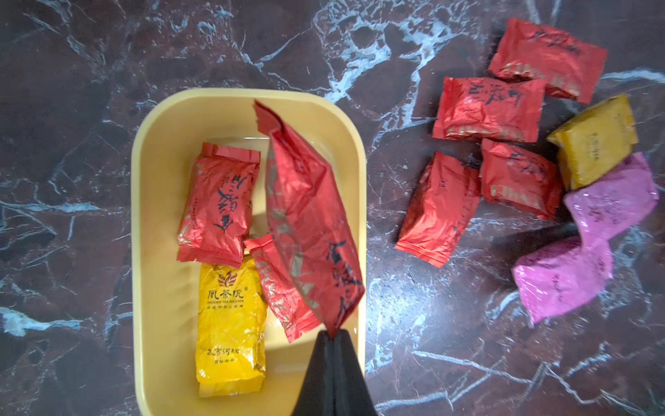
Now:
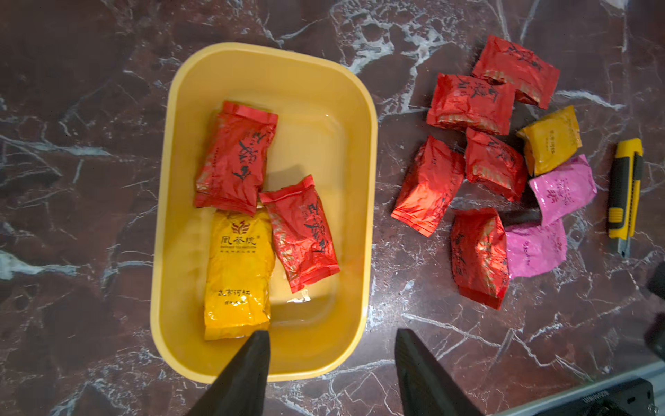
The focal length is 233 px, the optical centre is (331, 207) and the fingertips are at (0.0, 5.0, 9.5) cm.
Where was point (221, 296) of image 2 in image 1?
[210, 355]
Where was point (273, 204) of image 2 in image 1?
[260, 250]
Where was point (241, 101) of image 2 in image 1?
[221, 139]
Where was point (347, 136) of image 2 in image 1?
[336, 165]
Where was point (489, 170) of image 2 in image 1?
[511, 189]
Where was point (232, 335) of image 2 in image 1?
[226, 391]
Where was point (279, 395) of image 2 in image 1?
out of view
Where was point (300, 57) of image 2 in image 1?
[270, 93]
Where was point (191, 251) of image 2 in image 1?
[180, 304]
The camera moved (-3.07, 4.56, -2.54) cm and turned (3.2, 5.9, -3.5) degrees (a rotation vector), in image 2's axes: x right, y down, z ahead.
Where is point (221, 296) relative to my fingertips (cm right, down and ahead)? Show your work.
In image 1: (210, 355)
Lens distortion: small
Without the rotation = (210, 355) rotated by (-3.2, -5.9, 3.5) degrees = (162, 375)
Shift in y = 375 − 296 = 79 px
Pixels from centre = 375 − 207 = 168 px
Depth = (focal length × move down − pixels from centre × move ahead) / shift = (233 × 4.56 − 168 × (-2.54)) / 79 = (1062.48 − (-426.72)) / 79 = 1489.2 / 79 = 18.9 cm
Right of the camera ≈ -8.9 cm
Down from the camera ≈ 6.8 cm
From the fingertips = (right, down, depth) − fingertips = (-8.9, 6.8, 18.9) − (0.0, 5.0, 9.5) = (-8.9, 1.8, 9.4) cm
Between the fingers? no
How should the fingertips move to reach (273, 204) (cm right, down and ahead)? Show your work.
In image 1: (260, 250)
Lens distortion: small
Without the rotation = (260, 250) rotated by (-3.2, -5.9, 3.5) degrees = (229, 260)
Shift in y = 260 − 204 = 56 px
Pixels from centre = 260 − 207 = 53 px
Depth = (focal length × move down − pixels from centre × move ahead) / shift = (233 × 4.56 − 53 × (-2.54)) / 56 = (1062.48 − (-134.62)) / 56 = 1197.1 / 56 = 21.4 cm
Right of the camera = (x − centre x) × depth / focal length = (273 − 331) × 21.4 / 233 = -5.3 cm
Down from the camera = (y − centre y) × depth / focal length = (204 − 207) × 21.4 / 233 = -0.3 cm
From the fingertips = (right, down, depth) − fingertips = (-5.3, -0.3, 21.4) − (0.0, 5.0, 9.5) = (-5.3, -5.3, 11.9) cm
Between the fingers? no
